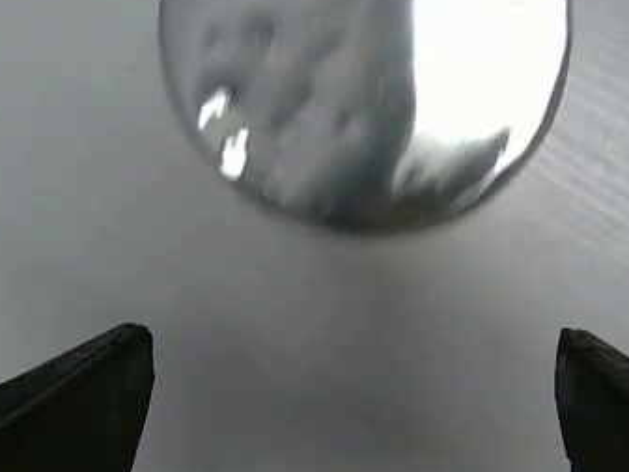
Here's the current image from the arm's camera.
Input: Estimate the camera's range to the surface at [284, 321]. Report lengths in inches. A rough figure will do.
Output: about 10 in
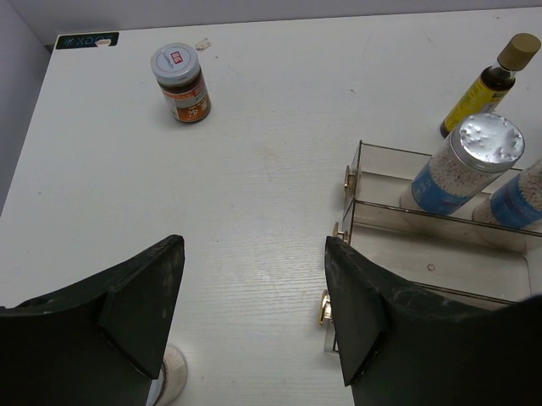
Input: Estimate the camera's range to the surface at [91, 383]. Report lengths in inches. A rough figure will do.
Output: about 3 in
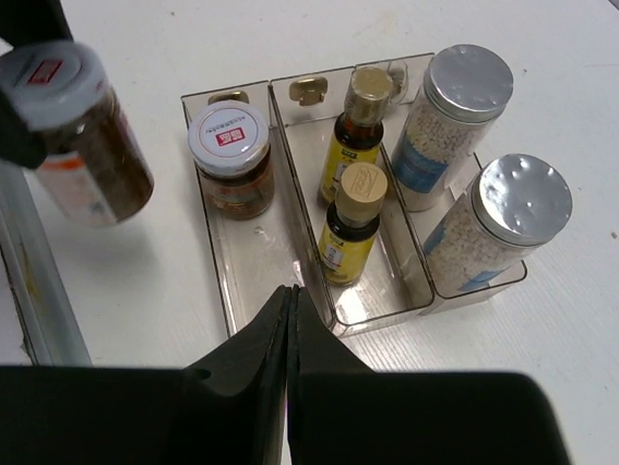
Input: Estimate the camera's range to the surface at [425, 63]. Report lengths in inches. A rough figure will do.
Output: about 16 in
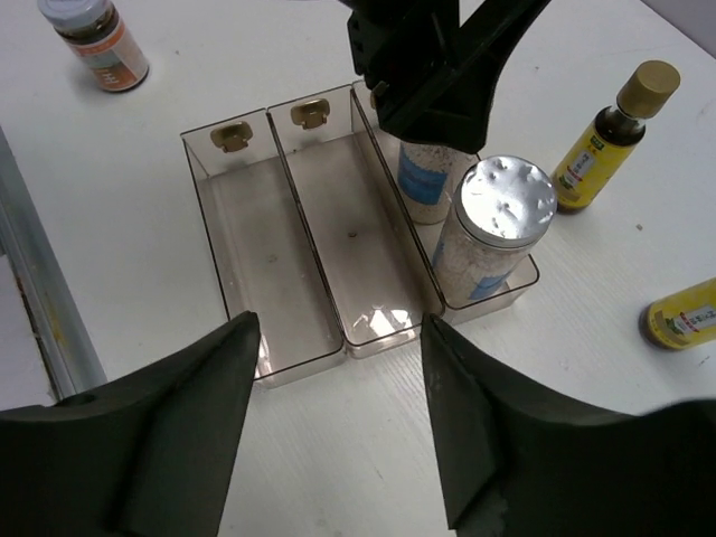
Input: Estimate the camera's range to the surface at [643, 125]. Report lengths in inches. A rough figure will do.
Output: about 12 in
